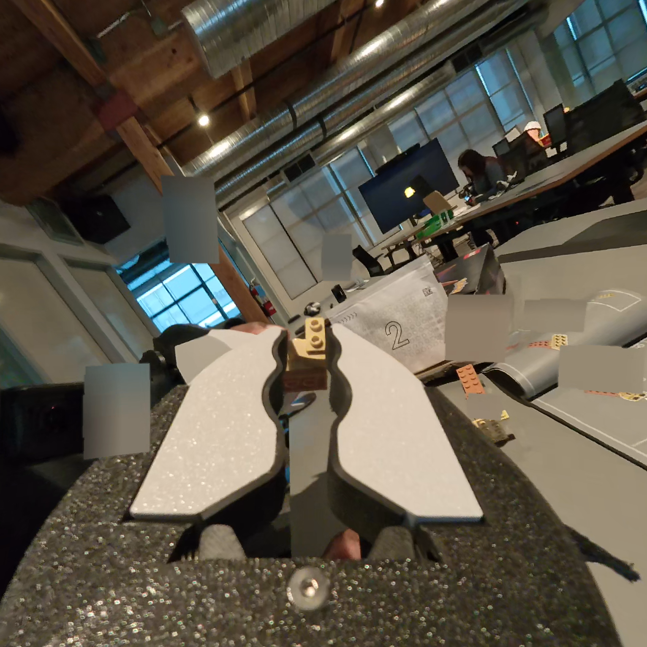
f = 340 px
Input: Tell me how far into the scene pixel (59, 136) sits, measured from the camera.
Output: It's roughly 289.9 centimeters from the lens.
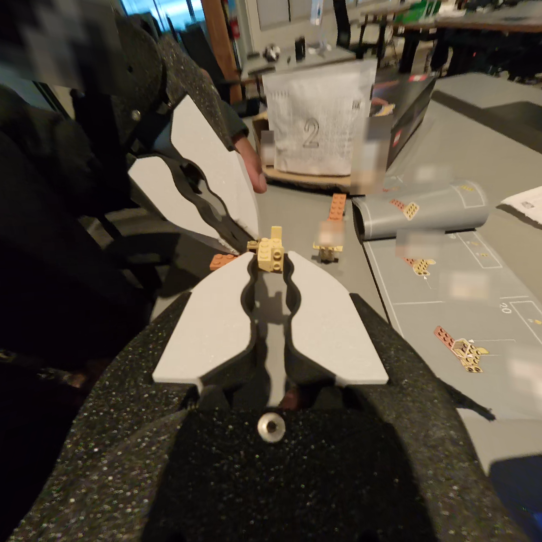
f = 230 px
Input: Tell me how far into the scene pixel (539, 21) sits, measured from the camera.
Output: It's roughly 145.9 centimeters from the lens.
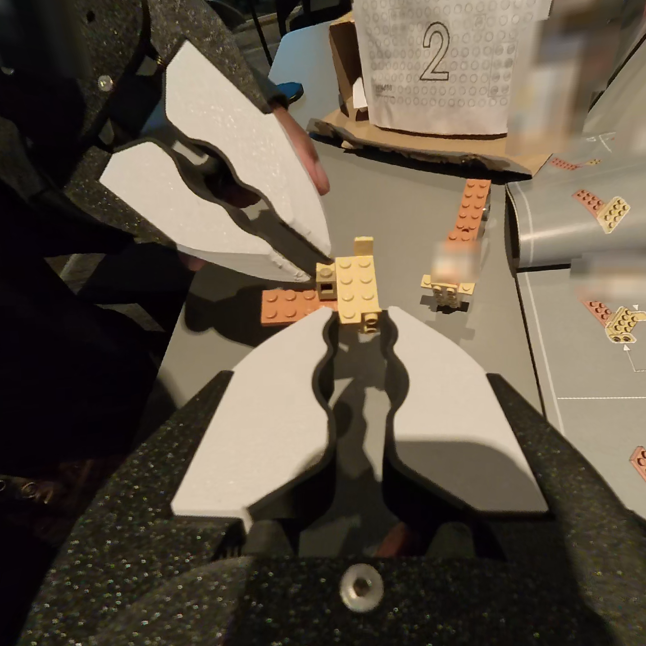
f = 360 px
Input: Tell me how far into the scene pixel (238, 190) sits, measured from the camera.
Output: It's roughly 20.6 centimeters from the lens.
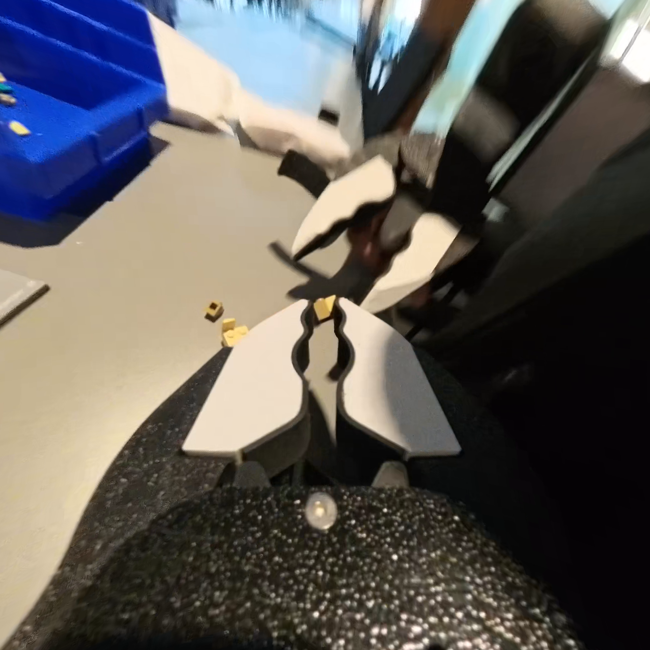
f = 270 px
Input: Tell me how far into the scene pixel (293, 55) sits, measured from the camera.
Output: It's roughly 116.2 centimeters from the lens.
